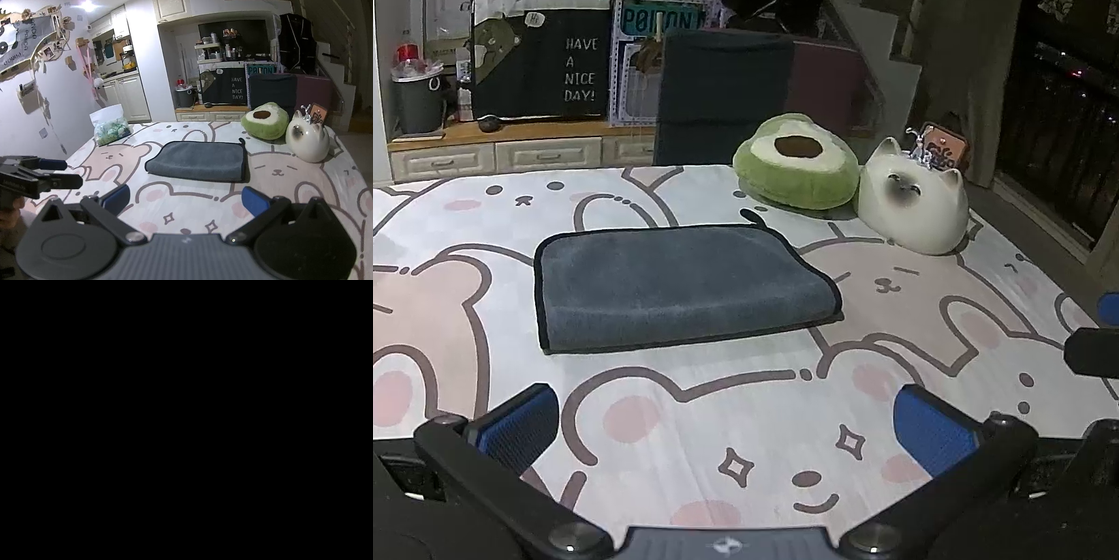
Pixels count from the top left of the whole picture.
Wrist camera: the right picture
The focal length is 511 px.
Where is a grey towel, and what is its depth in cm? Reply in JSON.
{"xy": [676, 288], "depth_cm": 51.4}
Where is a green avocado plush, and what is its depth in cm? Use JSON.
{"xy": [796, 172], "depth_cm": 65.9}
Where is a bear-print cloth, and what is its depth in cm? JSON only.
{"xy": [387, 339], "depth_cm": 40.6}
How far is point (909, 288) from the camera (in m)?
0.60
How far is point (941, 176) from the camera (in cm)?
63.3
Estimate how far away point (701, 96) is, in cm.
133.5
